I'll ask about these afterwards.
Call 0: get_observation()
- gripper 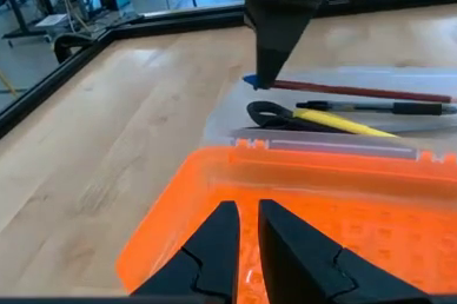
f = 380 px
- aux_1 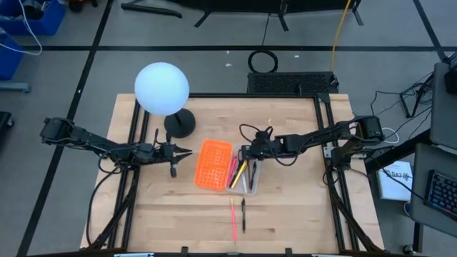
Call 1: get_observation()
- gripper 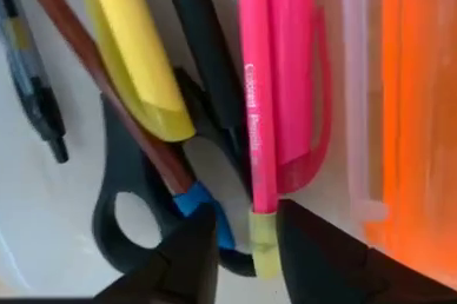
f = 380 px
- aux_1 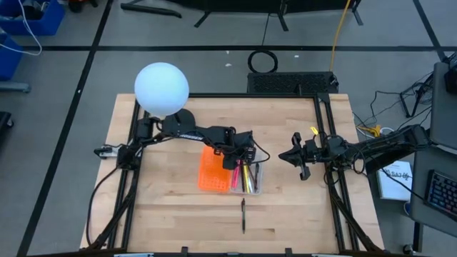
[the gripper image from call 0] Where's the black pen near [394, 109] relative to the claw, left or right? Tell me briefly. Right, judging by the image.
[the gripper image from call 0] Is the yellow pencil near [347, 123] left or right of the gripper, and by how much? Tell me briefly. Just about 10.2 centimetres right.
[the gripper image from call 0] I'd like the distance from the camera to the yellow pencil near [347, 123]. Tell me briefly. Roughly 31.3 centimetres.
